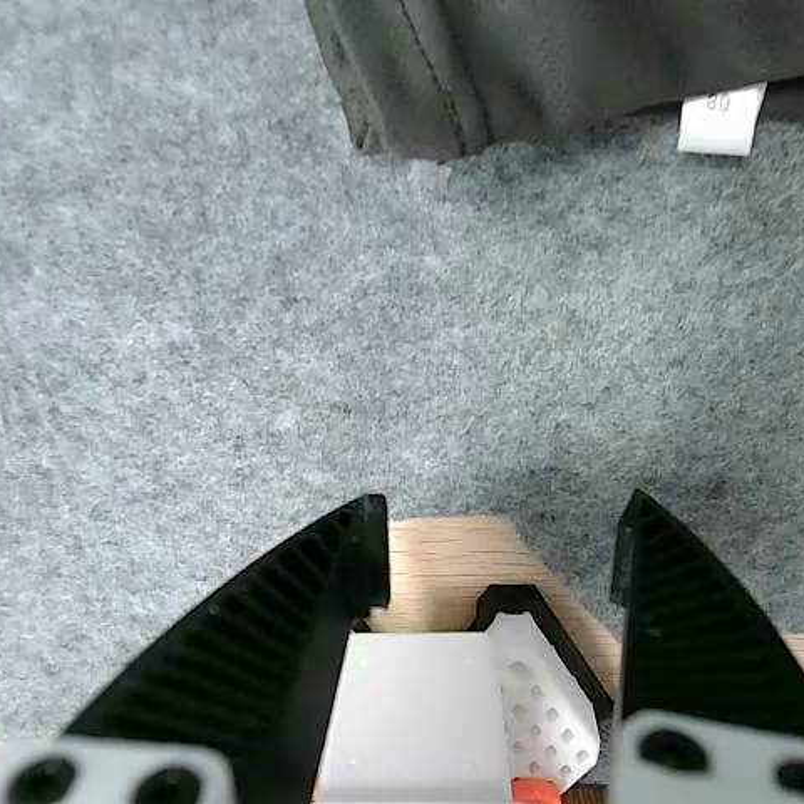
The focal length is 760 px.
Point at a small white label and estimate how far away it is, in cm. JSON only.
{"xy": [721, 123], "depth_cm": 15.4}
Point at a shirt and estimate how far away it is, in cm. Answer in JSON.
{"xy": [570, 51], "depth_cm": 14.8}
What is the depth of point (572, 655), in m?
0.229
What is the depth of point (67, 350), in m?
0.186
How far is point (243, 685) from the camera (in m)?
0.088
